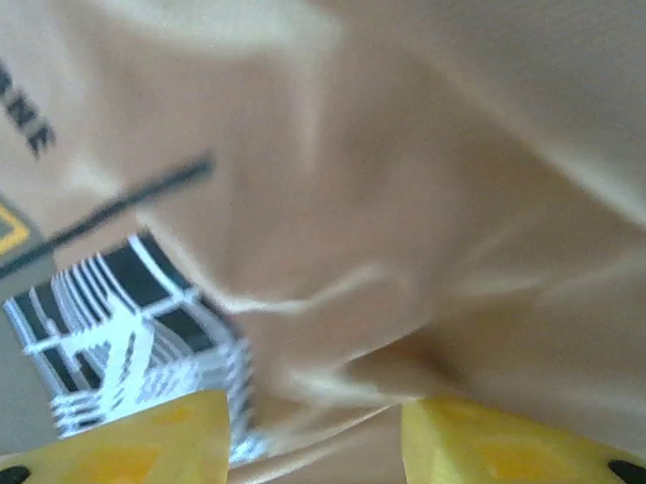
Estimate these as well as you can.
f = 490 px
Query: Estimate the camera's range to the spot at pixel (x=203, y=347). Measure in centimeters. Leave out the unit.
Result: 10.5
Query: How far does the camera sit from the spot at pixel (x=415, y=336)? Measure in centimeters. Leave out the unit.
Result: 8.9
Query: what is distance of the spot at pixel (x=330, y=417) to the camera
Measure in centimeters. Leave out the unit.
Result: 9.9
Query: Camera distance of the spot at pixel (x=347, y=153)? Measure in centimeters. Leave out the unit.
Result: 7.8
